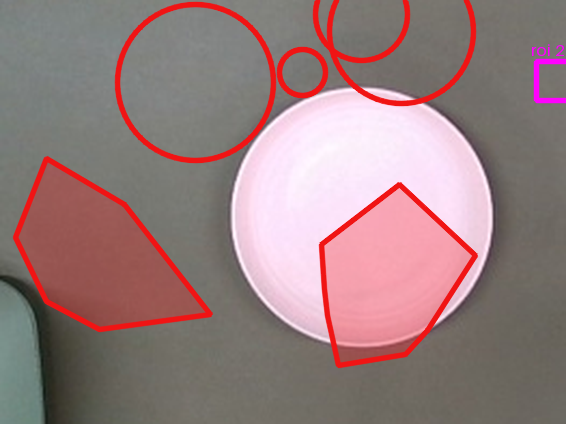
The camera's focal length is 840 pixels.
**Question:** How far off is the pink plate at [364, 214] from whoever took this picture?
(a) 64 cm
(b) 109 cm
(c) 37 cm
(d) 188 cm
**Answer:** a

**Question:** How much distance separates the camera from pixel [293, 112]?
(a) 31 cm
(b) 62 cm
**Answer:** b

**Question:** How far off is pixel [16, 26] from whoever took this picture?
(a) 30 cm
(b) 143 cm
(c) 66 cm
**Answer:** c

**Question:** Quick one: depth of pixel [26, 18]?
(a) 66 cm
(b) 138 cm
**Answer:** a

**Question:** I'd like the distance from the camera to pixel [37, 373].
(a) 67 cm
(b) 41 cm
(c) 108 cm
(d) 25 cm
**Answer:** a

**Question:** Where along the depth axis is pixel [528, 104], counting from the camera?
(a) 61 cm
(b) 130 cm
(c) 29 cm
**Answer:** a

